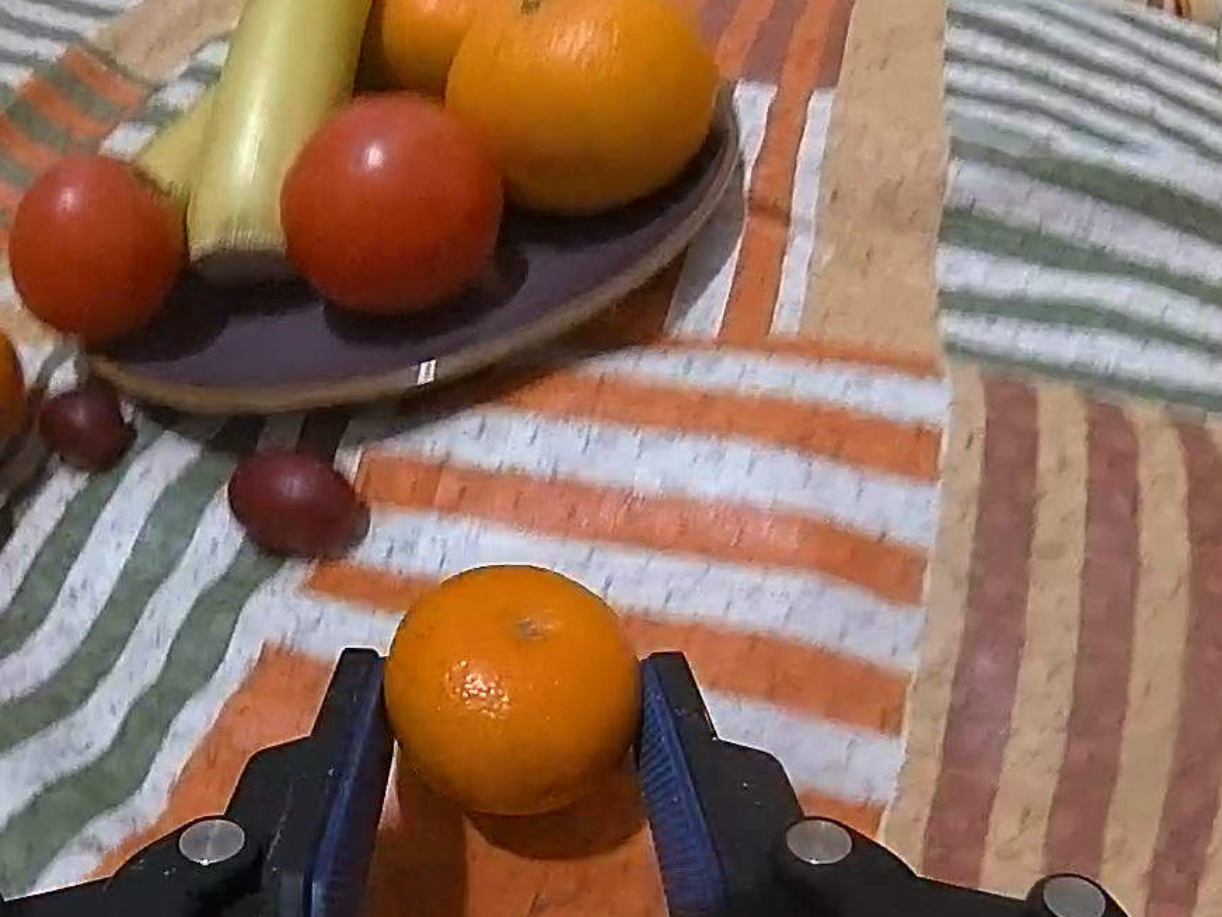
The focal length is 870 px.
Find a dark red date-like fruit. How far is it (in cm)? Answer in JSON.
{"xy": [292, 505], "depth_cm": 16.3}
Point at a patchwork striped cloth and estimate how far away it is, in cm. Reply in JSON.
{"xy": [1039, 467], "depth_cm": 14.8}
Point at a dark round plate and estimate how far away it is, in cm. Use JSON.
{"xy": [276, 347], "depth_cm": 20.3}
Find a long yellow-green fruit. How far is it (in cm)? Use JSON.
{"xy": [292, 55], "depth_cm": 20.3}
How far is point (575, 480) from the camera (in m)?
0.166
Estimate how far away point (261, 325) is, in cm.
21.2
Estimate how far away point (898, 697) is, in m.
0.137
